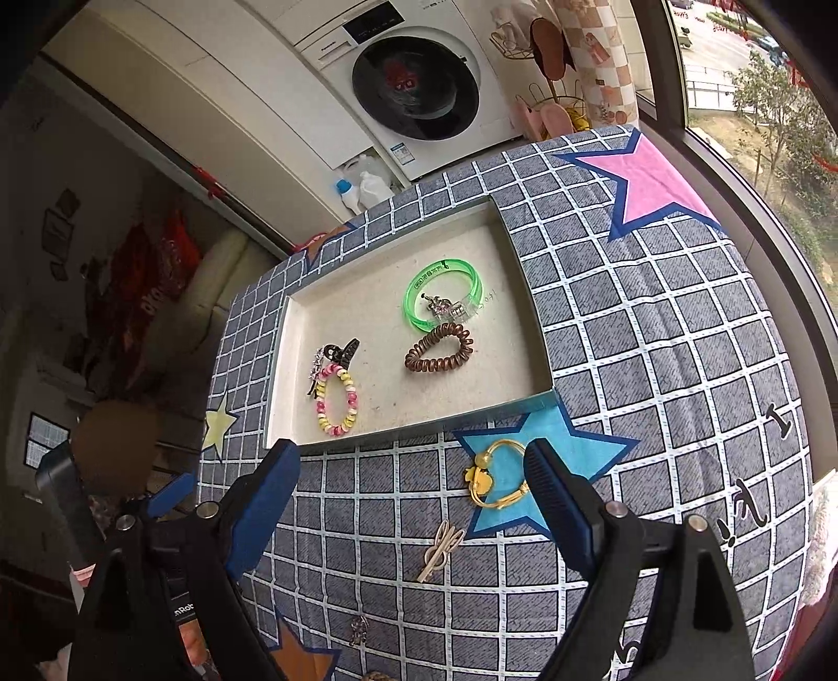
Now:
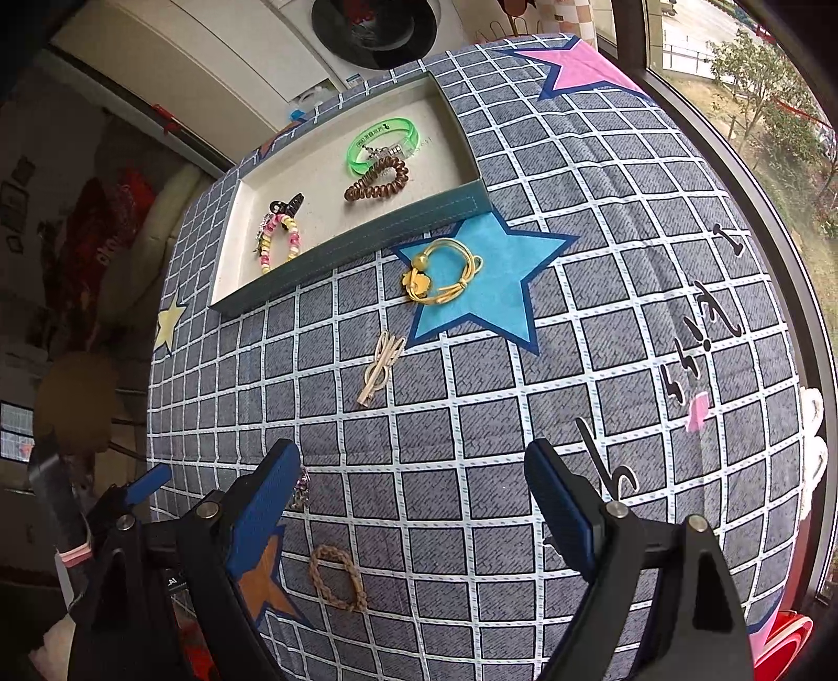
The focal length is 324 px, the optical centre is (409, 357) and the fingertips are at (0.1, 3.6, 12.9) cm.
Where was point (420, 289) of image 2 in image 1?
[482, 490]
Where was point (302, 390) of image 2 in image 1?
[363, 552]
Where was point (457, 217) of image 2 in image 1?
[523, 411]
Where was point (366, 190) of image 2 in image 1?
[429, 363]
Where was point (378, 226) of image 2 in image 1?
[444, 423]
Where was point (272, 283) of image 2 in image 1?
[330, 443]
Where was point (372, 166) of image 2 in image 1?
[433, 329]
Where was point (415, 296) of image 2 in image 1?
[477, 498]
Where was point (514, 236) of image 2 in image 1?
[577, 438]
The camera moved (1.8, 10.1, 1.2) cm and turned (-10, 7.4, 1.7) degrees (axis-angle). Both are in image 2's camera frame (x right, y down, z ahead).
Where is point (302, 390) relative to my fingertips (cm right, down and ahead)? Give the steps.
In image 1: (363, 552)
Lens distortion: too large to triangulate
Depth ~ 25.2 cm
Right of the camera ~ -8.7 cm
Down from the camera ~ 2.7 cm
Offset = (right, down, depth) - fingertips = (-8.7, 2.7, 25.2) - (0.1, 3.6, 12.9) = (-8.8, -0.9, 12.3) cm
Between the fingers? no
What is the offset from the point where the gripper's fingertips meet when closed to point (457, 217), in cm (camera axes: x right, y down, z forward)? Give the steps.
In image 1: (523, 411)
Lens distortion: too large to triangulate
Depth ~ 21.9 cm
Right of the camera ~ 3.5 cm
Down from the camera ~ -10.3 cm
Offset = (right, down, depth) - fingertips = (3.5, -10.3, 21.9) - (0.1, 3.6, 12.9) = (3.4, -13.9, 9.0) cm
Between the fingers? no
